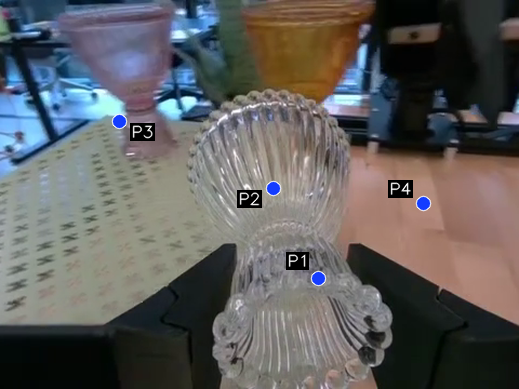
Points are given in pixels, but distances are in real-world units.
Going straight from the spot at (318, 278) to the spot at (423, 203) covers 38.1 cm.
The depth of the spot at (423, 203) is 41.1 cm.
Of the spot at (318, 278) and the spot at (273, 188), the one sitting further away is the spot at (273, 188).
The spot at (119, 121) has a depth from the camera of 30.2 cm.
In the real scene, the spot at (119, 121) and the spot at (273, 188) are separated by 23.3 cm, point to point.
